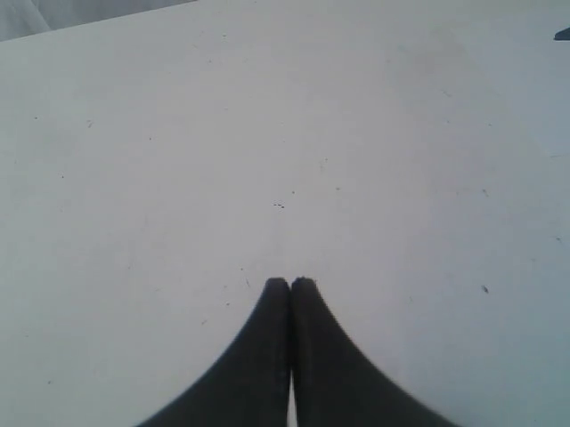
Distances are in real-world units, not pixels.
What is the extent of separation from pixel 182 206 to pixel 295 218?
0.086 metres

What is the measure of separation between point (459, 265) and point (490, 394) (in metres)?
0.070

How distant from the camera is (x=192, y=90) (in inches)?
17.16

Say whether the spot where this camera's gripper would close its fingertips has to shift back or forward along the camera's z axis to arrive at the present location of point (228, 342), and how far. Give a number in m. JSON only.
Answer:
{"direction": "forward", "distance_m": 0.115}

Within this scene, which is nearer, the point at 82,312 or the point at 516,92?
the point at 82,312

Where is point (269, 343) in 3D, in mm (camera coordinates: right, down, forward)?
(-3, 28, 83)

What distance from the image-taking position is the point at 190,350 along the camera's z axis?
23.6 centimetres

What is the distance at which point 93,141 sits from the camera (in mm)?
397

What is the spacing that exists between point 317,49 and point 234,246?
0.262m

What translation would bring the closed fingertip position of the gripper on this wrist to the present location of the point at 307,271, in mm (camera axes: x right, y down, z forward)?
(12, 14, 139)

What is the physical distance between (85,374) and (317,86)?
0.292 m

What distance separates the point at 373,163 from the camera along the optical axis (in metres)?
0.318

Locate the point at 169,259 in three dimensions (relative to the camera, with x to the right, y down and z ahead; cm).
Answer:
(-7.4, 4.3, 28.4)

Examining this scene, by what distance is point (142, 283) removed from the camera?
274mm

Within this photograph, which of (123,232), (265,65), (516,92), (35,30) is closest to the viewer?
(123,232)

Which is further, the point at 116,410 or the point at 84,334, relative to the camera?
the point at 84,334

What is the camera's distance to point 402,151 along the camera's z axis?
1.055 ft

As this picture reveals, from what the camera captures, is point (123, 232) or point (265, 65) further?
point (265, 65)

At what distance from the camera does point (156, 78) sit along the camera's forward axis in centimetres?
46.2

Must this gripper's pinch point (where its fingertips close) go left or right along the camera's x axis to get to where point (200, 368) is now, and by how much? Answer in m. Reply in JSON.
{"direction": "left", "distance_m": 0.045}

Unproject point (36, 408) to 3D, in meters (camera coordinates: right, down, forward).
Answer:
(-0.127, 0.110, 0.226)

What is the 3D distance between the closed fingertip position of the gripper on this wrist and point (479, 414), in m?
0.127

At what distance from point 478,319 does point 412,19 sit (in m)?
0.354

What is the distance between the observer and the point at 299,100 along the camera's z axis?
394mm

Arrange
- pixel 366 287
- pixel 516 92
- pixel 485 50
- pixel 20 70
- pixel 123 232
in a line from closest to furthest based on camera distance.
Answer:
pixel 366 287 < pixel 123 232 < pixel 516 92 < pixel 485 50 < pixel 20 70

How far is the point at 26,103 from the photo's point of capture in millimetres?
469

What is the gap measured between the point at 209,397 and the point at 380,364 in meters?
0.167
